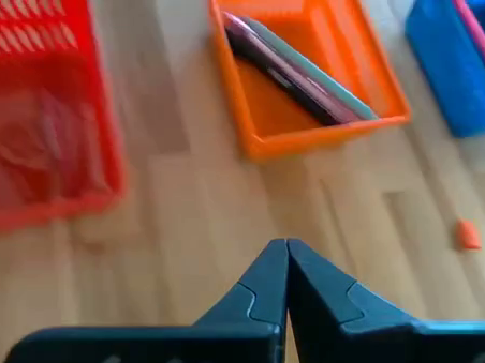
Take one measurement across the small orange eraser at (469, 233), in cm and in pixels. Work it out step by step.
True size ~ 2.1 cm
Edges: (469, 222), (469, 248)
Size in the image = 248 - 222 = 26 px
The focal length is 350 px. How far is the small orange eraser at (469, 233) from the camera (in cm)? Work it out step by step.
Distance = focal length * true size / size in the image = 350 * 2.1 / 26 = 28.3 cm
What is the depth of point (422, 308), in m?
0.247
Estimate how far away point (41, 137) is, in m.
0.228
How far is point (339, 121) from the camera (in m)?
0.264
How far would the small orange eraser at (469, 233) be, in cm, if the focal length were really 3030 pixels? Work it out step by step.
Distance = focal length * true size / size in the image = 3030 * 2.1 / 26 = 244.7 cm
